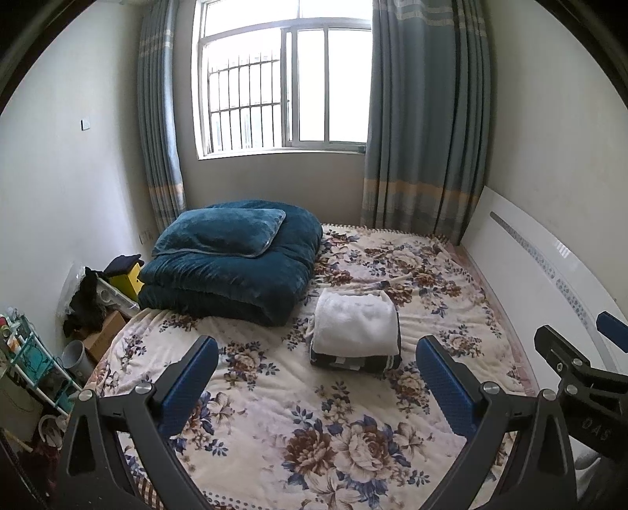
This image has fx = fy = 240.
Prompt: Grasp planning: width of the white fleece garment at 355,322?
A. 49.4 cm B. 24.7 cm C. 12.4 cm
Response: B

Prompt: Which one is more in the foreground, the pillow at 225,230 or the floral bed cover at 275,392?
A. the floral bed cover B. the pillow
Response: A

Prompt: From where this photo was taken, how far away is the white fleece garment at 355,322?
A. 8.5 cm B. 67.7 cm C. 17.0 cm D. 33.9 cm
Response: B

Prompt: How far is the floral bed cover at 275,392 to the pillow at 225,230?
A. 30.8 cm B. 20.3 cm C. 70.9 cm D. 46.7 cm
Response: C

